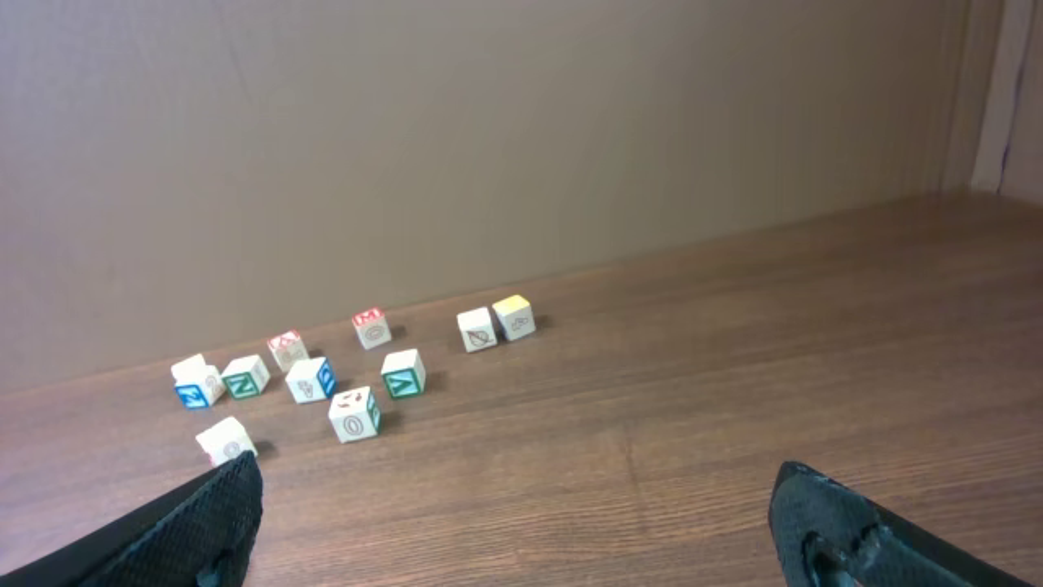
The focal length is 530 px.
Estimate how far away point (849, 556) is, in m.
0.073
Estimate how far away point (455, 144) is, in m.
0.567
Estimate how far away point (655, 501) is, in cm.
31.1
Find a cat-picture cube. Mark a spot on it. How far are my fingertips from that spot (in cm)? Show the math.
Where the fingertips would meet: pixel (515, 486), depth ≈ 9.5 cm
Cat-picture cube: pixel (310, 377), depth ≈ 48.2 cm
Ahead = object depth − fingertip depth = 48.2 − 9.5 = 38.7 cm
Right of the fingertips ≈ -18.8 cm
Down from the fingertips ≈ 4.3 cm
Straight-line distance = √(ahead² + right² + down²) = √(38.7² + (-18.8)² + 4.3²) = 43.2 cm
